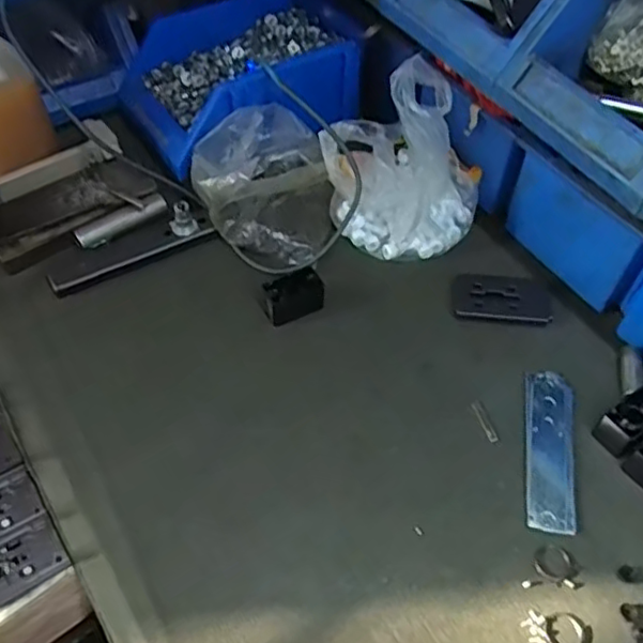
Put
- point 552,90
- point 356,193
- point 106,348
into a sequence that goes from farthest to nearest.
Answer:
1. point 356,193
2. point 106,348
3. point 552,90

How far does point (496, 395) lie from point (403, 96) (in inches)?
10.39

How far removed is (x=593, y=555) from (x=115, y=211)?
52.2 centimetres

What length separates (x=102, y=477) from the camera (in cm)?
50.8

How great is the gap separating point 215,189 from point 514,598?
0.413m

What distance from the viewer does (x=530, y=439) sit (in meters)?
0.527

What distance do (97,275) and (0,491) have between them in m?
0.208

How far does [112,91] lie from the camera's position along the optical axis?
0.740 meters

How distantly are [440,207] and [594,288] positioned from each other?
0.171 m

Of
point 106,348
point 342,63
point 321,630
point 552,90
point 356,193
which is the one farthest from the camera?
point 342,63

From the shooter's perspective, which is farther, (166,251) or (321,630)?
(166,251)

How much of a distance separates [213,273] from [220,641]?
13.11 inches

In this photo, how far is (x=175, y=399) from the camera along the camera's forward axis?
54.7 centimetres

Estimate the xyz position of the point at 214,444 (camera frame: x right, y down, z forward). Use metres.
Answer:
(-0.084, 0.097, 0.517)

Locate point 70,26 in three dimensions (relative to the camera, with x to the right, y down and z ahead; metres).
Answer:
(-0.294, -0.346, 0.768)

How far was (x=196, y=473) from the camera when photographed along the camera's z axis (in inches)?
19.86

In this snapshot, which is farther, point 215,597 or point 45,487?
point 45,487

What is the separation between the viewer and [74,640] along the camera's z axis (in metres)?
0.770

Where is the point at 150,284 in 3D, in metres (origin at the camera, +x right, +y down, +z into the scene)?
(-0.163, -0.036, 0.626)

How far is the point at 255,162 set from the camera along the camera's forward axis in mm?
669

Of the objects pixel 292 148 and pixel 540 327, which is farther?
pixel 292 148

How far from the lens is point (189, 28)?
73.5cm

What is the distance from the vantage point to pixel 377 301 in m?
0.605
